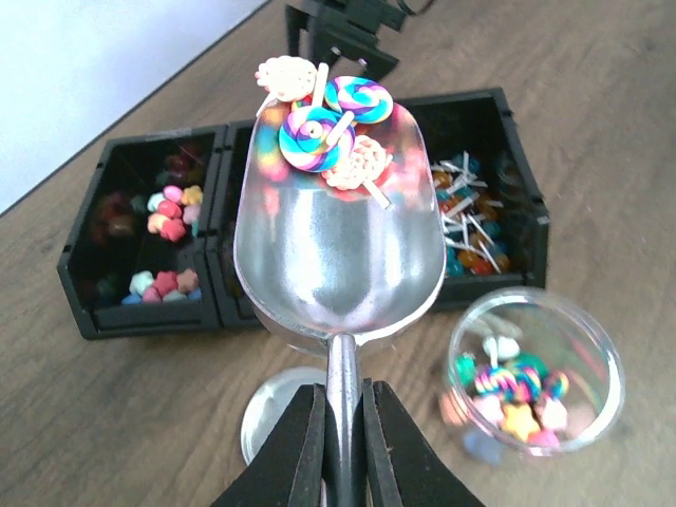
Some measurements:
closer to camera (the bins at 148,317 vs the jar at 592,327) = jar
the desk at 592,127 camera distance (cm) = 41.6
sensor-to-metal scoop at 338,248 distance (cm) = 11.6
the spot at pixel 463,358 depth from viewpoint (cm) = 29.1
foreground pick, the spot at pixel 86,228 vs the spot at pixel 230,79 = spot at pixel 86,228
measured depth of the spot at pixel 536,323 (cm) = 26.3
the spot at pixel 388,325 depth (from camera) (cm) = 9.9
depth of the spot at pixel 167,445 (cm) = 31.2
